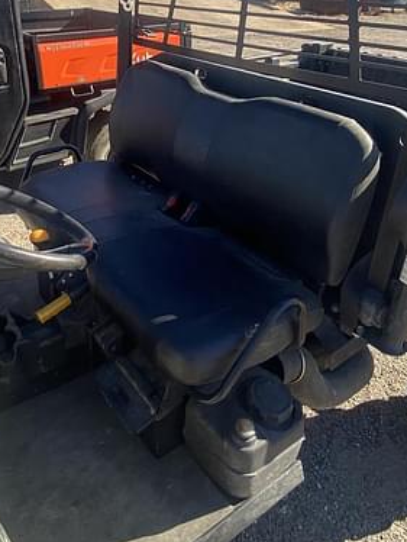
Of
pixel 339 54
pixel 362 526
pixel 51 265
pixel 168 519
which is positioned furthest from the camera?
pixel 339 54

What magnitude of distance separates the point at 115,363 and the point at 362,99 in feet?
3.84

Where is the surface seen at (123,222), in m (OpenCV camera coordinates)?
(-0.30, -0.19, 2.04)

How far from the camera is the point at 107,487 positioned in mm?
1682

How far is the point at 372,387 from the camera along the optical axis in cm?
275

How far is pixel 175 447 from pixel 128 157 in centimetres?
123

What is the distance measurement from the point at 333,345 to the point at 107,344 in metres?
0.73

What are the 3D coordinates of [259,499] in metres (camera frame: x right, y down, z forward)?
(0.15, 0.62, 1.69)

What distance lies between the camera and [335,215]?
1579 millimetres

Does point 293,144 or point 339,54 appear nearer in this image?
point 293,144

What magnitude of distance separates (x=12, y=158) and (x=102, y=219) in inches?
77.3

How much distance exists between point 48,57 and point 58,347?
93.8 inches

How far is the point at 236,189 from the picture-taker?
1886mm

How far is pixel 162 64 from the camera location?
233 cm

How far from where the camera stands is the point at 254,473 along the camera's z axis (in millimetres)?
1636

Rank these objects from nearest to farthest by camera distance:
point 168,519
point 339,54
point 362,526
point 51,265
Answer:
point 51,265 → point 168,519 → point 362,526 → point 339,54

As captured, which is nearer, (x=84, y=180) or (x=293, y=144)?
(x=293, y=144)

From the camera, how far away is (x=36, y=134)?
382cm

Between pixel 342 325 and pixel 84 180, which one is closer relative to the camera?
pixel 342 325

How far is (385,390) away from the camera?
2.73 metres

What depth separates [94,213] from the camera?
2089 mm

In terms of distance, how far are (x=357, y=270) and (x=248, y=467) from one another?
623 millimetres

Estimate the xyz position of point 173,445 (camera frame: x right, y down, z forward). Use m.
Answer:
(-0.10, 0.52, 1.80)
